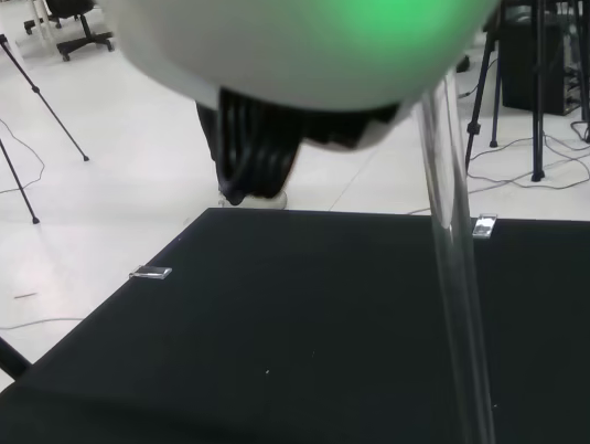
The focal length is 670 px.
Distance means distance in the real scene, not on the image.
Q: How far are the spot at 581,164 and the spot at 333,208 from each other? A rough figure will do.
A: 89 centimeters
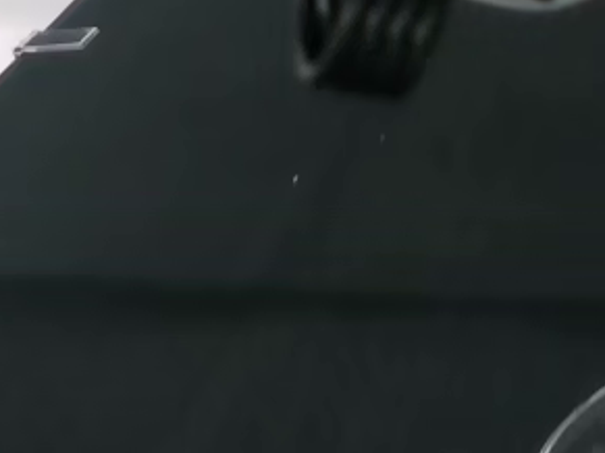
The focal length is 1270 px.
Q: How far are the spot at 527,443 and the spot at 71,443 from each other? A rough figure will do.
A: 16 centimeters
